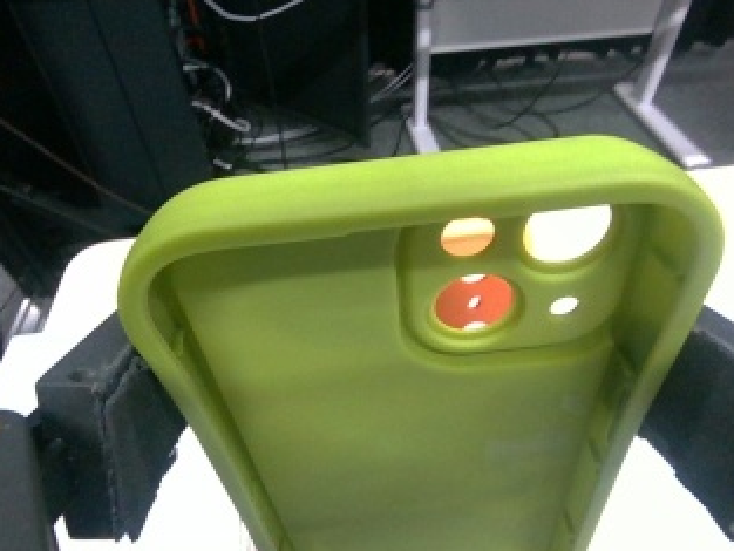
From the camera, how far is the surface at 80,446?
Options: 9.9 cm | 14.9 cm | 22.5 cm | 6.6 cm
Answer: 6.6 cm
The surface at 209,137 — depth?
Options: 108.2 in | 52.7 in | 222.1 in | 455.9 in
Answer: 52.7 in
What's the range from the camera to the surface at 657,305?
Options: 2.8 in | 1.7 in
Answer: 2.8 in
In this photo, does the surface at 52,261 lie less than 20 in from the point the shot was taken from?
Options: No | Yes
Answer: No
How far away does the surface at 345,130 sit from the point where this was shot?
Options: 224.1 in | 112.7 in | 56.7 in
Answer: 56.7 in
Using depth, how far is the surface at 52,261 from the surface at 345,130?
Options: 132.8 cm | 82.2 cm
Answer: 82.2 cm
